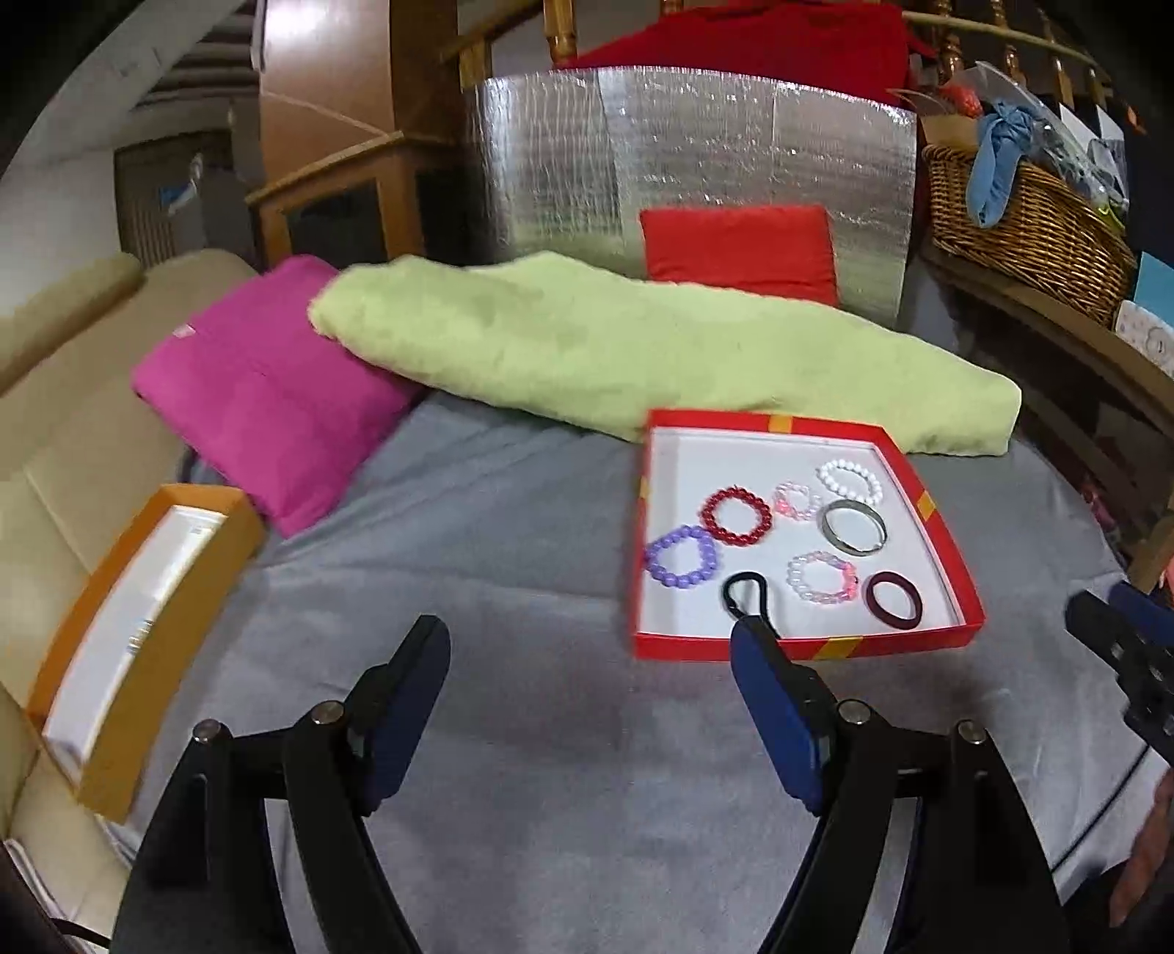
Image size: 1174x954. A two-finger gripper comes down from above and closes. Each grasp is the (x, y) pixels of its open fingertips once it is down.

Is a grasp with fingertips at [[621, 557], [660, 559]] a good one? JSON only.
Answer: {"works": true}

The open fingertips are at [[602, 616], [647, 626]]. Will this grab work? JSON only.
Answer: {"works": false, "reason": "off_balance"}

